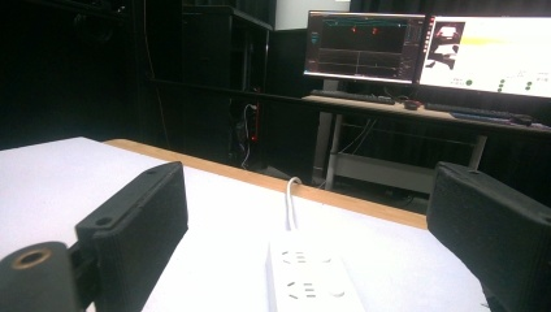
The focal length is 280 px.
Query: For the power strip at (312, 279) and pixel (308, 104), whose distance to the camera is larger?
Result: pixel (308, 104)
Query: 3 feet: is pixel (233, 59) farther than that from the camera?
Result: yes
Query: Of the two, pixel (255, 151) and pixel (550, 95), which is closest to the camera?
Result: pixel (550, 95)
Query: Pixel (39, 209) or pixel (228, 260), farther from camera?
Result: pixel (39, 209)
